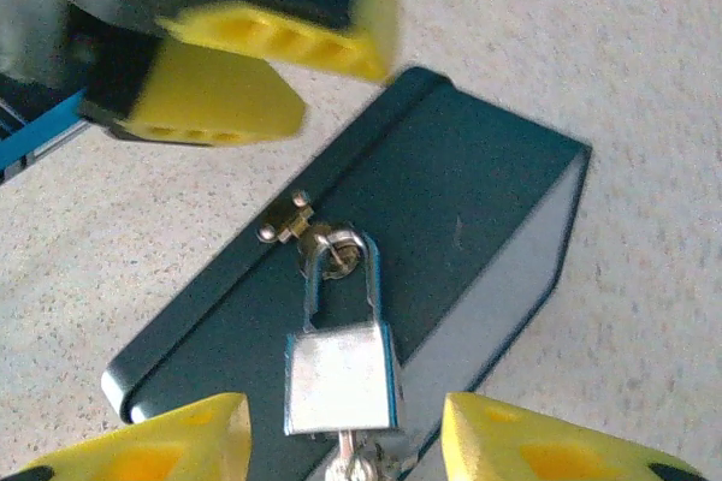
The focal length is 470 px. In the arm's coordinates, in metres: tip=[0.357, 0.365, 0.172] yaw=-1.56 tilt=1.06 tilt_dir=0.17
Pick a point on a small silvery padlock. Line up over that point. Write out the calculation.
Small silvery padlock: at (343, 387)
Spot straight below the gripper: (377, 442)
Error right in the picture ≈ -0.007 m
Error up in the picture ≈ 0.013 m
Picture right, in the arm's axes = (cos(yaw), sin(yaw)) = (cos(-1.56), sin(-1.56)) = (0.011, -1.000)
Picture up, in the arm's axes = (-sin(yaw), cos(yaw)) = (1.000, 0.011)
Move = error right × picture right + error up × picture up = -0.007 × (0.011, -1.000) + 0.013 × (1.000, 0.011) = (0.013, 0.007) m
New position = tip + move = (0.357, 0.365) + (0.013, 0.007) = (0.370, 0.372) m
Length of the move = √(0.013² + 0.007²) = 0.015 m
Lined up before moving (within 0.02 m)? 0.015 < 0.02, so yes
